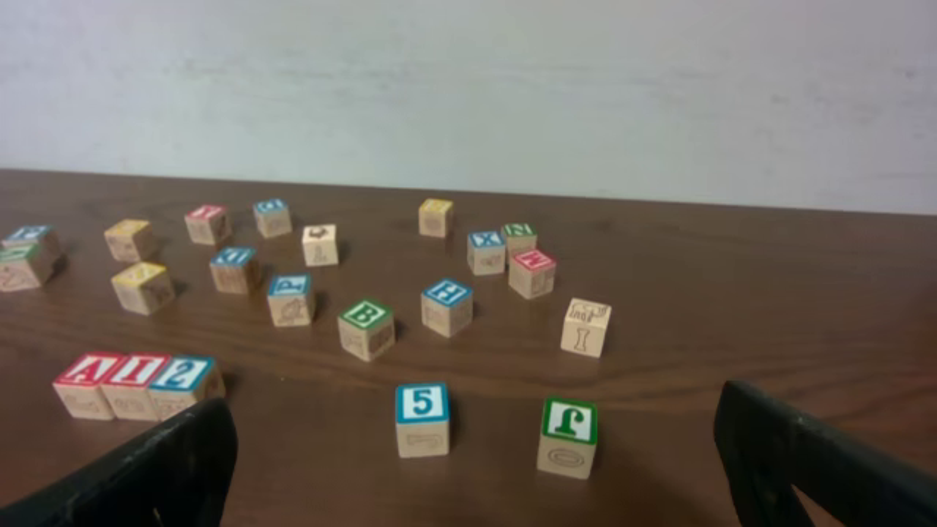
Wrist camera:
### Tell me which way, left or right, the TCP should go for the blue-edged cube near column 290, row 299.
Left.

### Compared with the jaws, is the small cube near column 447, row 297 on the left or the right?
Left.

### Which way is the block near column 571, row 416, left or right of the gripper jaws?
Right.

### How far in the gripper's pointing direction does the small cube near column 447, row 297 lie beyond the fingertips?
248 mm.

